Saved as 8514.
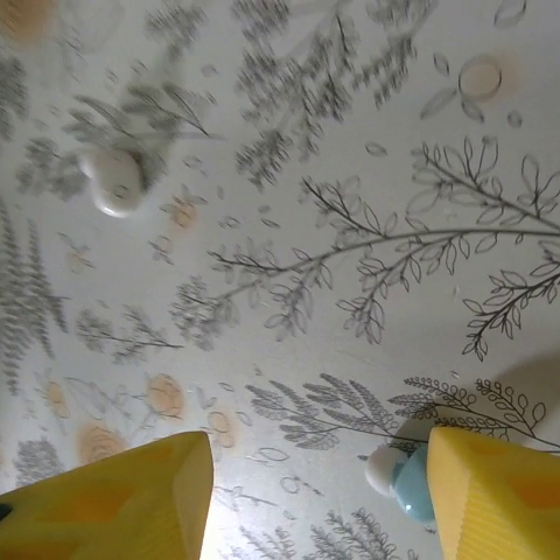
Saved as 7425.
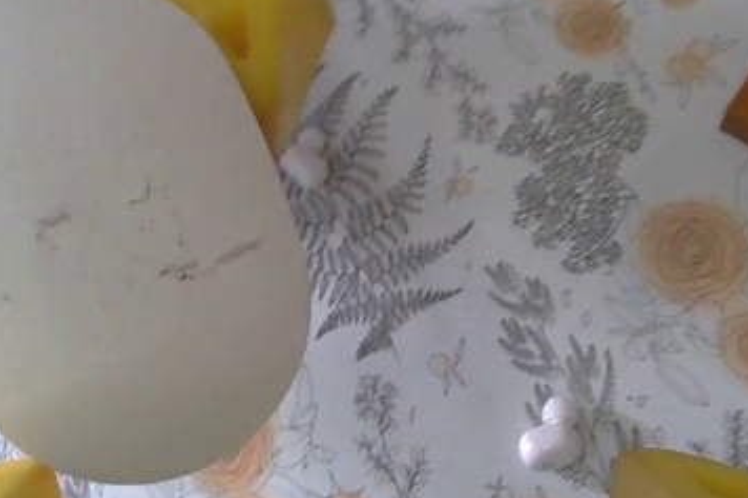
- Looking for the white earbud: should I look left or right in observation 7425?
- right
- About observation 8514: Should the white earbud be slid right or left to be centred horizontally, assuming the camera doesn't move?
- right
